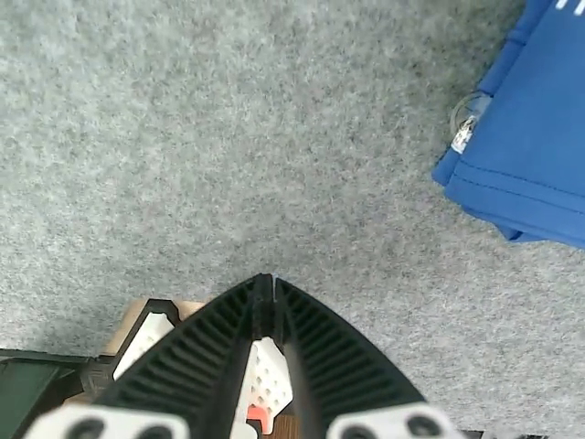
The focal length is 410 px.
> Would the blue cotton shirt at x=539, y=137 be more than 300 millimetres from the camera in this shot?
nope
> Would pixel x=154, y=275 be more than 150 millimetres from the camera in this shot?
yep
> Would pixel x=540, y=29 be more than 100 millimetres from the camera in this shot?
yep
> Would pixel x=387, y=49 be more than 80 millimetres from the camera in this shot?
yep
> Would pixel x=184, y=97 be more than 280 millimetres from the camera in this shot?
nope
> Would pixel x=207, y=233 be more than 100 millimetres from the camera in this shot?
yep
